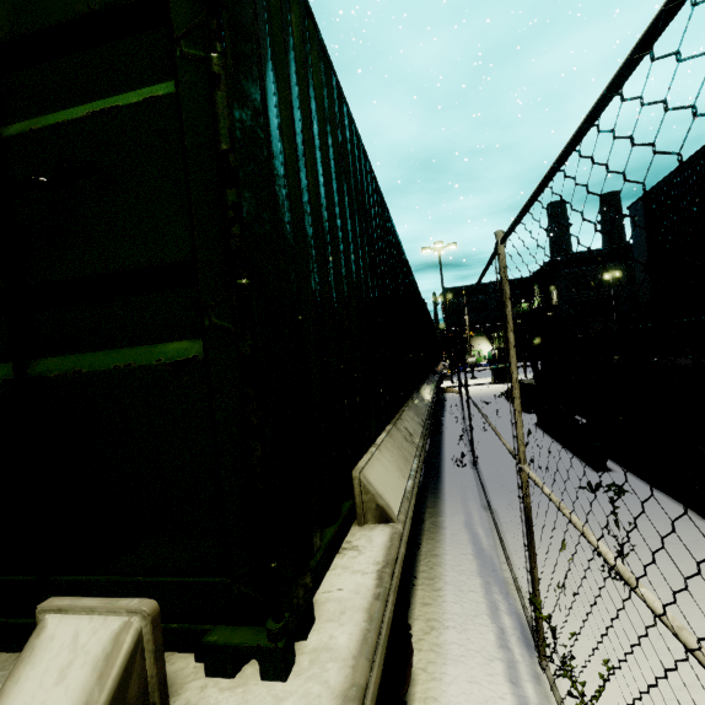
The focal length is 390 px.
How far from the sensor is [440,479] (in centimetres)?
675

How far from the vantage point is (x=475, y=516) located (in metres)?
5.23

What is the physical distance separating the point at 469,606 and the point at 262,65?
3941mm

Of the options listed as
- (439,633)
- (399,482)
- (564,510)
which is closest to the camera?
(564,510)

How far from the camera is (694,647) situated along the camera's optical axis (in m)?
0.98

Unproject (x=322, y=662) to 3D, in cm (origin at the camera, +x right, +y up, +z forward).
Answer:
(-7, -80, 99)

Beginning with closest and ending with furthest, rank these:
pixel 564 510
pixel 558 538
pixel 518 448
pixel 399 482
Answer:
pixel 564 510
pixel 399 482
pixel 518 448
pixel 558 538

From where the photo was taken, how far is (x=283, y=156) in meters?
1.57

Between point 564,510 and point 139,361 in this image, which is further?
point 564,510

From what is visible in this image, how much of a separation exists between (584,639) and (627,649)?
0.93 ft

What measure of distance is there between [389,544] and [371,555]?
0.11 metres

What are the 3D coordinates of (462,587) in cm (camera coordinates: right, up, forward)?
(104, -221, 357)

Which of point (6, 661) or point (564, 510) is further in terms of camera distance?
point (564, 510)

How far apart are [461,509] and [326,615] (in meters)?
4.85

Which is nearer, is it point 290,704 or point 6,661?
point 290,704

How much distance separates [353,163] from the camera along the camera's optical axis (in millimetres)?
3002

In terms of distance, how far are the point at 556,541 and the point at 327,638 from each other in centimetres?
451

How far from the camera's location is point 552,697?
2.41m

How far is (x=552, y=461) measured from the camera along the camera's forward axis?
25.3ft

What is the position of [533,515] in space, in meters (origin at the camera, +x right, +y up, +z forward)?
(2.53, -2.27, 5.29)

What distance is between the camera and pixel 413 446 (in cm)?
308

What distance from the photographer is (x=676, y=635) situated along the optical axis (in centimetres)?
104

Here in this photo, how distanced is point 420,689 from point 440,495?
365 cm
